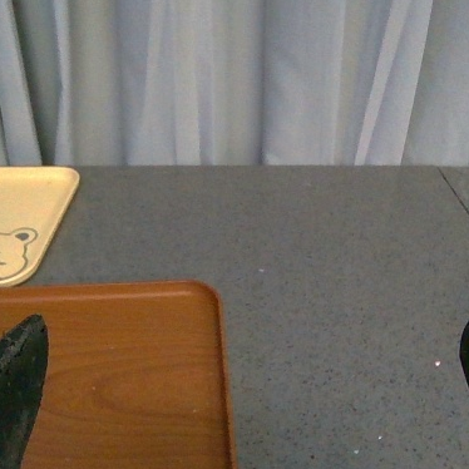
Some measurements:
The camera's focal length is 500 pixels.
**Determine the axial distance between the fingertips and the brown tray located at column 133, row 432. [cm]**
15.1

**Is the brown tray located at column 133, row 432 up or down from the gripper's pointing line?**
down

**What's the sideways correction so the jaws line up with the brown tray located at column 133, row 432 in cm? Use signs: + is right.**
-6.4

